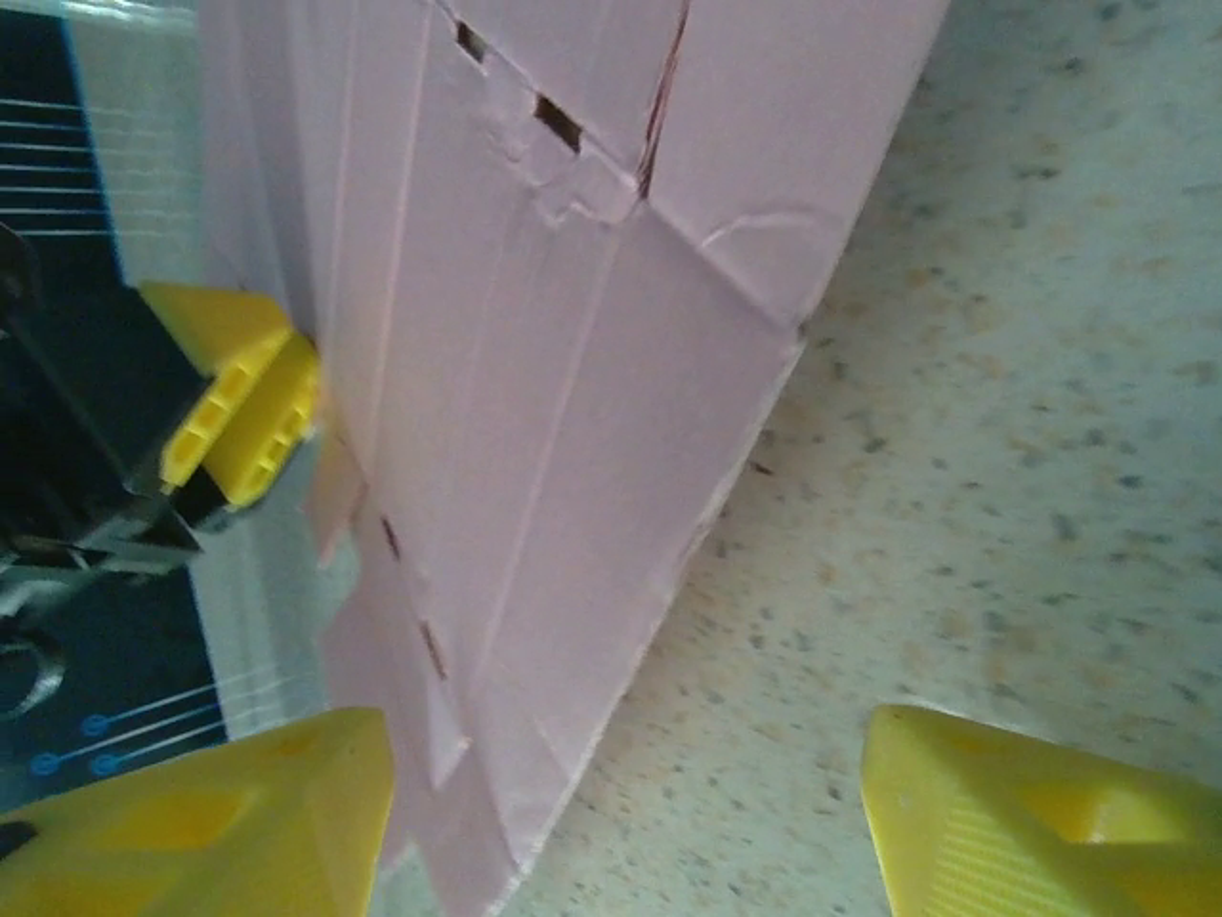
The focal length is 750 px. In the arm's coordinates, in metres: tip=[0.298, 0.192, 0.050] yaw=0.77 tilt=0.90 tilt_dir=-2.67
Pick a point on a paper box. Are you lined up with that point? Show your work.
Paper box: pixel (554, 224)
Where the gripper would land if lowered straight down: (824, 644)
Error right in the image: about -0.063 m
Error up in the image: about 0.068 m
Image right, in the arm's axes = (cos(yaw), sin(yaw)) = (cos(0.77), sin(0.77)) = (0.718, 0.696)
Image up, in the arm's axes = (-sin(yaw), cos(yaw)) = (-0.696, 0.718)
Move = error right * image right + error up * image up = -0.063 * (0.718, 0.696) + 0.068 * (-0.696, 0.718) = (-0.093, 0.005) m
New position = tip + move = (0.298, 0.192) + (-0.093, 0.005) = (0.205, 0.197) m
Length of the move = sqrt((-0.093)^2 + 0.005^2) = 0.093 m
Lined up (within 0.02 m)? 0.093 >= 0.02, so no
